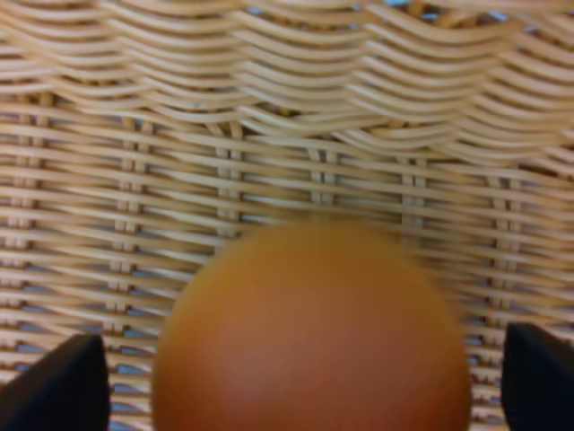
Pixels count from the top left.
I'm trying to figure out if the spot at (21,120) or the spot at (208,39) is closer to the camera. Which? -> The spot at (208,39)
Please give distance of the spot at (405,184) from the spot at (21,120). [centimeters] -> 9.9 cm
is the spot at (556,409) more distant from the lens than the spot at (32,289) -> No
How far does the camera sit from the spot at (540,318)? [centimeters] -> 15.4 cm
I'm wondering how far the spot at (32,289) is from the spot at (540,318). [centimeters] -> 14.0 cm
